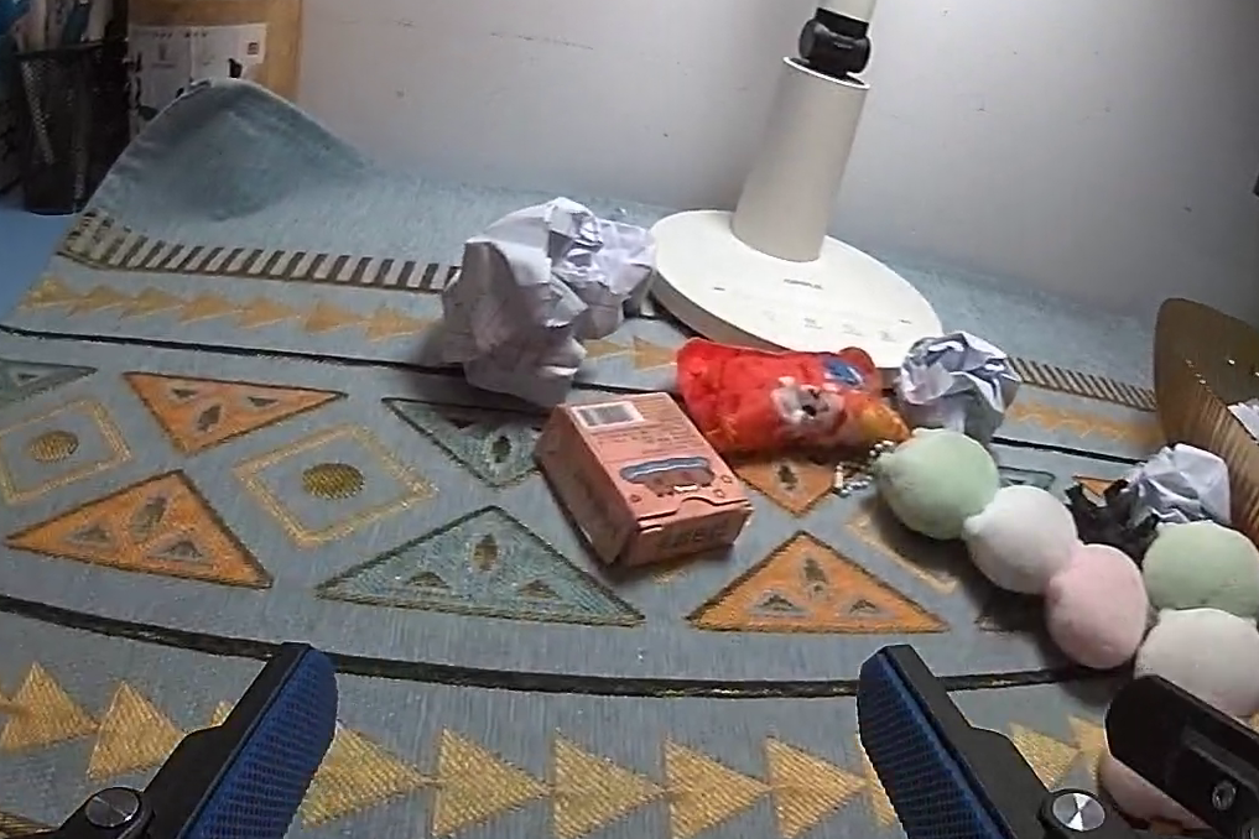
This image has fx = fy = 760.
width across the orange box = 1.8 inches
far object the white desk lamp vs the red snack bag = the white desk lamp
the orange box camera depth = 8.2 inches
